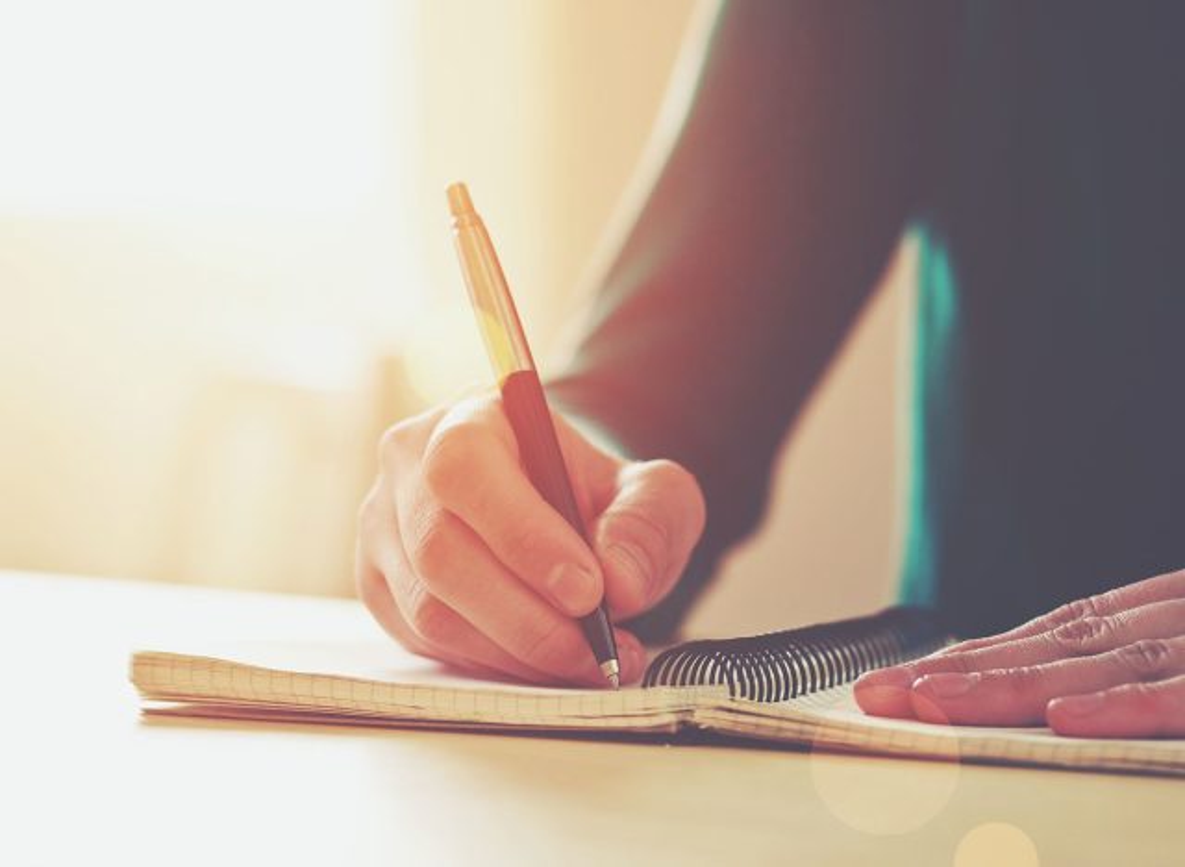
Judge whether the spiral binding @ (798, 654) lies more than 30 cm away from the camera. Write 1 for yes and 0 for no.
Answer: 1
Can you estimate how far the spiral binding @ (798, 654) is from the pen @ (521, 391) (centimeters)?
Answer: 10.8 cm
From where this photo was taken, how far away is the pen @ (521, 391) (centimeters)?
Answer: 49.2 cm
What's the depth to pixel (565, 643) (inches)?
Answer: 18.1 in
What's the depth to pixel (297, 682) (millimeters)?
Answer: 424 mm
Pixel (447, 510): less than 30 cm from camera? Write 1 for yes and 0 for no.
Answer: 0
